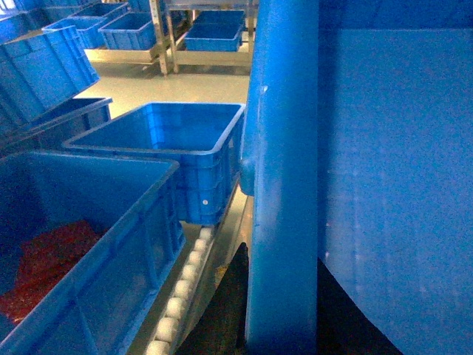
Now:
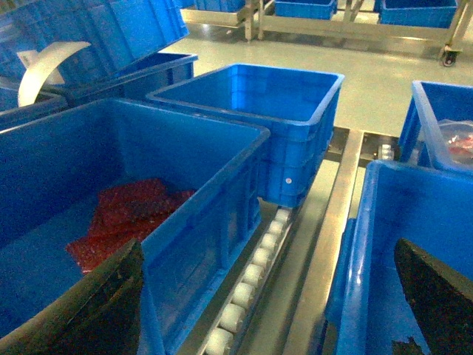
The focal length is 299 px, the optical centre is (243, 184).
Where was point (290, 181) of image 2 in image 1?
[206, 202]
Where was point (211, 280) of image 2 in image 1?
[144, 301]
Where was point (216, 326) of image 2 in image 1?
[154, 339]
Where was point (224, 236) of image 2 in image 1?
[149, 259]
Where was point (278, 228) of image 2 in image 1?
[202, 245]
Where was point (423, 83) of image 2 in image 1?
hidden
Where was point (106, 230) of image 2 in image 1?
[34, 278]
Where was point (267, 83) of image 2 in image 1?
[181, 117]
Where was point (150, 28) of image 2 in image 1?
[58, 78]
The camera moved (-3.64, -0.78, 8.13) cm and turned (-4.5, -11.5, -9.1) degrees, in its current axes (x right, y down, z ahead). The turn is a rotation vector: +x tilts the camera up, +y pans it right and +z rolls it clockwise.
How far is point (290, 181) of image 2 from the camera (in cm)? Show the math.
In image 1: (206, 202)
Lens distortion: small
With the camera's turn undone = (206, 202) rotated by (4.5, 11.5, 9.1) degrees = (266, 177)
Shift in x = 266 - 290 = -24 px
Pixels from centre = 266 - 243 = 23 px
Depth = (focal length · move right - pixels from centre · move ahead) / shift = (299 · (-3.64) - 23 · 8.13) / (-24) = (-1088.36 - 186.99) / (-24) = -1275.35 / (-24) = 53.1 cm
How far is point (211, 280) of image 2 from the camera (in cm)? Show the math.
In image 1: (144, 301)
Lens distortion: small
With the camera's turn undone = (144, 301) rotated by (4.5, 11.5, 9.1) degrees = (195, 259)
Shift in y = 259 - 280 = -21 px
Pixels from centre = 259 - 184 = 75 px
Depth = (focal length · move down - pixels from centre · move ahead) / shift = (299 · (-0.78) - 75 · 8.13) / (-21) = (-233.22 - 609.75) / (-21) = -842.97 / (-21) = 40.1 cm
